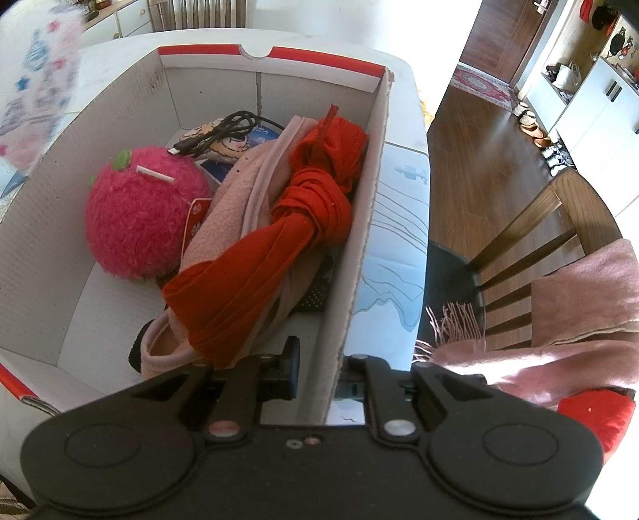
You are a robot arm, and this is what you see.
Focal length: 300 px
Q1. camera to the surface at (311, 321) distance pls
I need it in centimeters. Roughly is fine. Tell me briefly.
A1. The range from the camera to the surface at (311, 321) is 21 cm.

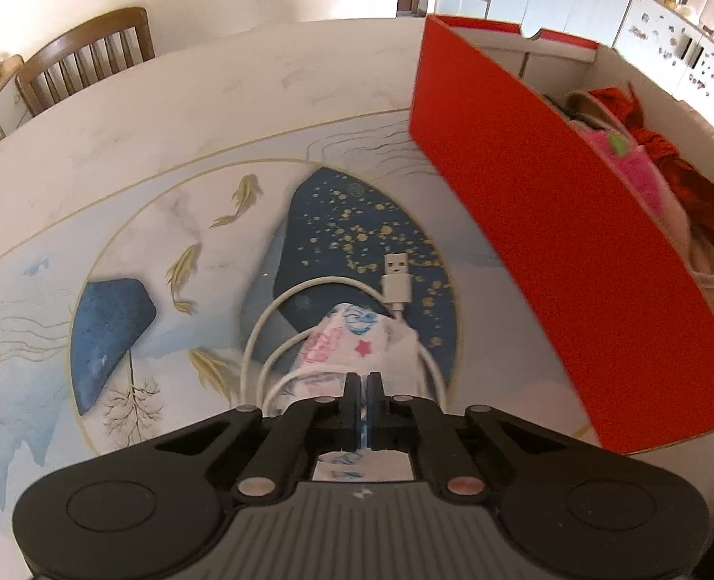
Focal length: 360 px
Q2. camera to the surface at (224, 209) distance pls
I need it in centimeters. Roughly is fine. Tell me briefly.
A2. The range from the camera to the surface at (224, 209) is 23 cm.

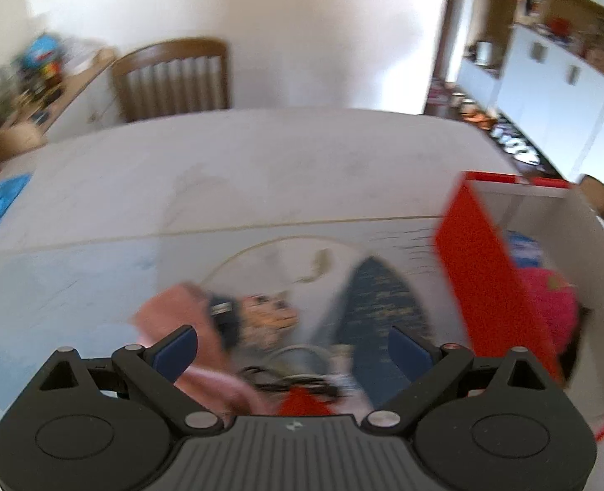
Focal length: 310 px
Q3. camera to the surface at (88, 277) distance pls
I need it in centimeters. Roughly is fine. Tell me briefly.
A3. The range from the camera to the surface at (88, 277) is 31 cm.

